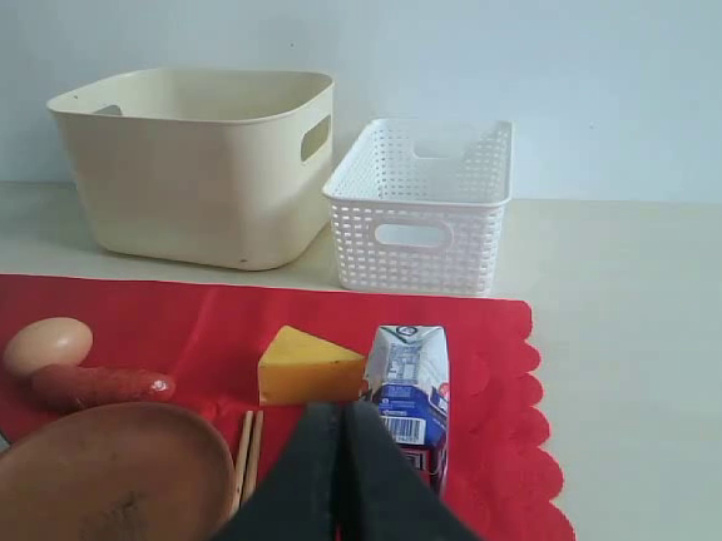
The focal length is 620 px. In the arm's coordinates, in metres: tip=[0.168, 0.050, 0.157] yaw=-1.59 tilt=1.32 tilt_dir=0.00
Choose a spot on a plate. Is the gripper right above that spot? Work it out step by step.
Plate: at (77, 502)
Where the gripper would land: below the picture
Offset right in the picture ≈ -0.154 m
Offset up in the picture ≈ 0.128 m
Picture right, in the arm's axes = (cos(yaw), sin(yaw)) = (cos(-1.59), sin(-1.59)) = (-0.019, -1.000)
Picture up, in the arm's axes = (-sin(yaw), cos(yaw)) = (1.000, -0.019)
Move = offset right * picture right + offset up * picture up = -0.154 * (-0.019, -1.000) + 0.128 * (1.000, -0.019) = (0.131, 0.152) m
Target = tip + move = (0.168, 0.050) + (0.131, 0.152) = (0.299, 0.202) m
Length of the move = sqrt(0.131^2 + 0.152^2) = 0.201 m
Lined up (within 0.02 m)? 0.201 >= 0.02, so no
